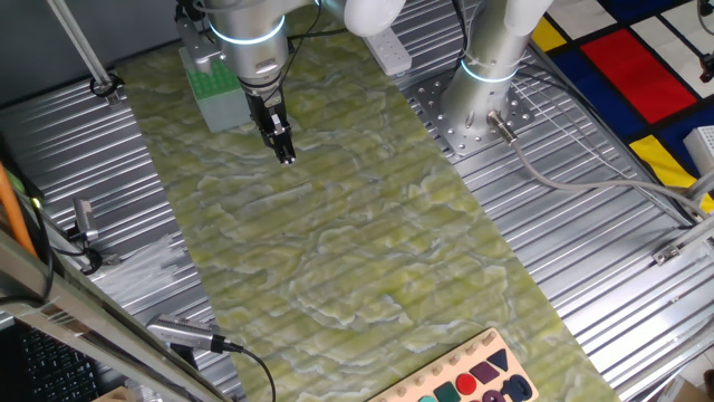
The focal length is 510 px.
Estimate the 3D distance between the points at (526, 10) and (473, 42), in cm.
14.2
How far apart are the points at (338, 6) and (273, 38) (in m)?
0.115
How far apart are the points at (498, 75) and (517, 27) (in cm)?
13.3
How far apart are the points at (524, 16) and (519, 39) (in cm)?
6.9
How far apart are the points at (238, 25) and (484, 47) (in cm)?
54.3
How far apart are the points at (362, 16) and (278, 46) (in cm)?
15.1
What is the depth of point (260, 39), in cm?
68.7
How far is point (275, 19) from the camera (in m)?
0.674
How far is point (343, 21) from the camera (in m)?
0.645
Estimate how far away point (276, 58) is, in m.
0.730
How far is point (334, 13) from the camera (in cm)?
64.8
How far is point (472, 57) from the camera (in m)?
1.051
